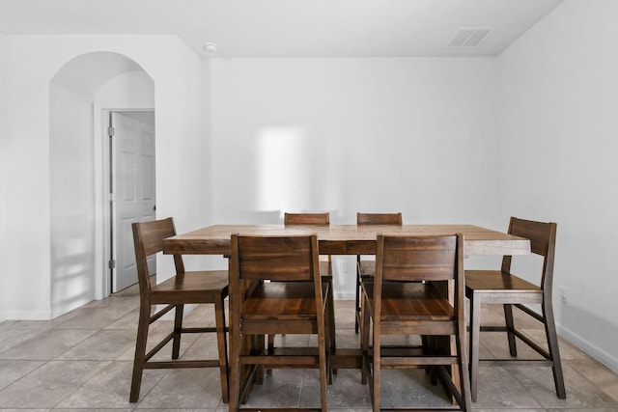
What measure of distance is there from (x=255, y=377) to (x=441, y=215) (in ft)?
8.30

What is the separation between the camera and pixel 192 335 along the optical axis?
8.59ft

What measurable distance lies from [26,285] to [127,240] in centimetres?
102

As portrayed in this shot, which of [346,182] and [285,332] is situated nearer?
[285,332]

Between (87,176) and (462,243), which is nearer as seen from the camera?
(462,243)

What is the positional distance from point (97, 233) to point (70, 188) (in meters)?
0.54

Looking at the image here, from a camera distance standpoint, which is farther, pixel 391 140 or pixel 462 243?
pixel 391 140

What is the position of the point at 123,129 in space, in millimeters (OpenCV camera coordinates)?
(-2089, -857, 3691)

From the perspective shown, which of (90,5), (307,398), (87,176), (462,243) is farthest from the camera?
(87,176)

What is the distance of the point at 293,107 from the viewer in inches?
140

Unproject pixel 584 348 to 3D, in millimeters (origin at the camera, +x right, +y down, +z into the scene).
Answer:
(1905, 988, 2270)

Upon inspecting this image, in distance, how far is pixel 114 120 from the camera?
11.7ft

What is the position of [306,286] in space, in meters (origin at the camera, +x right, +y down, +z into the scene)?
(-0.01, 0.45, 1.84)

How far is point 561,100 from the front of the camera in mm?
2537

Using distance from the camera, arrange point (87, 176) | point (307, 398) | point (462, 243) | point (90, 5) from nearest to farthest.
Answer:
point (462, 243), point (307, 398), point (90, 5), point (87, 176)

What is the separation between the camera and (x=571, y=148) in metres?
2.45

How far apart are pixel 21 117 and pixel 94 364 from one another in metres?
2.32

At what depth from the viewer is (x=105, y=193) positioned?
3.53 m

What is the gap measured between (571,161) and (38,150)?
4.42 metres

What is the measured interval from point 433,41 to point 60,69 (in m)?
3.46

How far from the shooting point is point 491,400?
174 cm

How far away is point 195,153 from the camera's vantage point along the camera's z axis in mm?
3348

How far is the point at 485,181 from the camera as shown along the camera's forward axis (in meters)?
3.50
